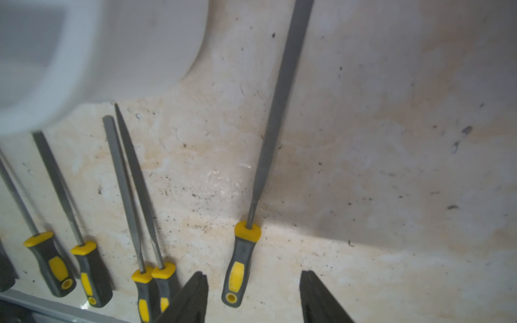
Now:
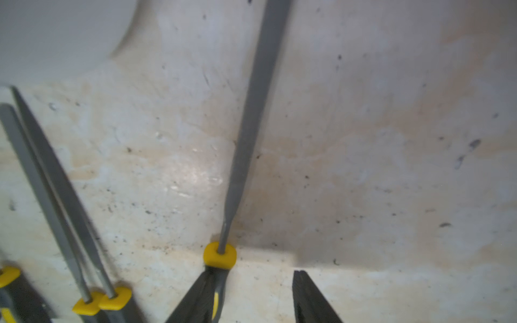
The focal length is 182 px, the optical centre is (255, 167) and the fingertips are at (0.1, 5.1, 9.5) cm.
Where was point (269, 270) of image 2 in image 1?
[290, 250]
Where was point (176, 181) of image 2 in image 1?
[216, 169]
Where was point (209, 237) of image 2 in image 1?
[240, 218]
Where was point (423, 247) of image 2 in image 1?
[434, 230]
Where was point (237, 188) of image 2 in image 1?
[263, 172]
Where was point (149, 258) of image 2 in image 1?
[192, 236]
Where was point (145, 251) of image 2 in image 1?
[189, 230]
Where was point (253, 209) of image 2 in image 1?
[276, 192]
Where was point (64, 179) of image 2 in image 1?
[138, 169]
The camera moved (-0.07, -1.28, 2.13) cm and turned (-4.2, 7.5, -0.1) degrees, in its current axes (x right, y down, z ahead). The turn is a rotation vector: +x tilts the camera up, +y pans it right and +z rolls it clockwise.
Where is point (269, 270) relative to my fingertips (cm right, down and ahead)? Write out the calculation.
Same point in image 1: (290, 250)
Lens distortion: small
Corrected for the turn = (290, 250) rotated by (4.2, -7.5, 0.1) degrees = (265, 233)
Shift in y = 233 - 270 = -37 px
Pixels from centre = 233 - 167 = 66 px
Depth = (focal length * move down - pixels from centre * move ahead) / shift = (182 * (-1.28) - 66 * 2.13) / (-37) = (-232.96 - 140.58) / (-37) = -373.54 / (-37) = 10.1 cm
Right of the camera ≈ 0.8 cm
Down from the camera ≈ 5.3 cm
From the fingertips = (right, down, depth) - fingertips = (0.8, 5.3, 10.1) - (0.1, 5.1, 9.5) = (0.7, 0.2, 0.6) cm
Is that point where the fingertips would close? yes
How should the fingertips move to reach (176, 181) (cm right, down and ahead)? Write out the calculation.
Same point in image 1: (216, 169)
Lens distortion: small
Corrected for the turn = (216, 169) rotated by (4.2, -7.5, 0.1) degrees = (190, 155)
Shift in y = 155 - 181 = -26 px
Pixels from centre = 155 - 167 = -12 px
Depth = (focal length * move down - pixels from centre * move ahead) / shift = (182 * (-1.28) - (-12) * 2.13) / (-26) = (-232.96 - (-25.56)) / (-26) = -207.4 / (-26) = 8.0 cm
Right of the camera = (x - centre x) * depth / focal length = (176 - 255) * 8.0 / 182 = -3.5 cm
Down from the camera = (y - centre y) * depth / focal length = (181 - 167) * 8.0 / 182 = 0.6 cm
From the fingertips = (right, down, depth) - fingertips = (-3.5, 0.6, 8.0) - (0.1, 5.1, 9.5) = (-3.6, -4.5, -1.5) cm
Is that point where the fingertips would close? no
